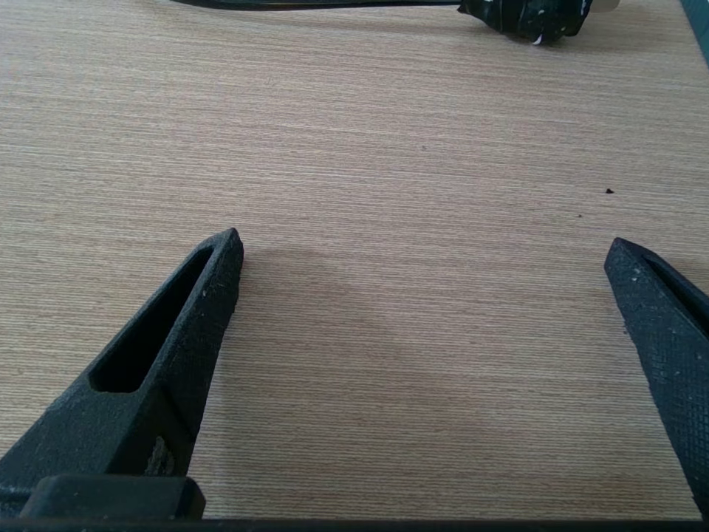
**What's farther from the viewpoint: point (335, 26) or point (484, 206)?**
point (335, 26)

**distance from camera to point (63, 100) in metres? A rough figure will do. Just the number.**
0.17

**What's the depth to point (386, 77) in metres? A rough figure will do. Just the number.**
0.17

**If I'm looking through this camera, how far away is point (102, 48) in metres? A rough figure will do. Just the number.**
0.18

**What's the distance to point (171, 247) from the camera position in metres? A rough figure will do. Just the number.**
0.14

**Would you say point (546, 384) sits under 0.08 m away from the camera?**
No.

